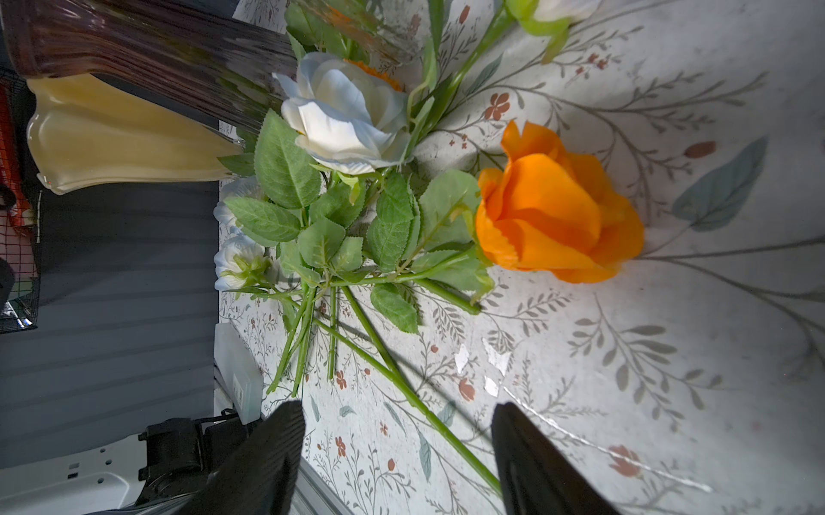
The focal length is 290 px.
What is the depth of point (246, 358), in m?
0.497
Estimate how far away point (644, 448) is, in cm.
12.3
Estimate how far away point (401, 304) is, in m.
0.221
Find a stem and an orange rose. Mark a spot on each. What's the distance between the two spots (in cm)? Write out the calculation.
Stem: at (425, 283), depth: about 20.7 cm
Orange rose: at (554, 220), depth: about 10.6 cm
Gap in the image plane: about 5.0 cm
Depth gap = 20.7 - 10.6 = 10.1 cm
Distance = sqrt(gap in the image plane^2 + depth gap^2) = sqrt(5.0^2 + 10.1^2) = 11.3 cm
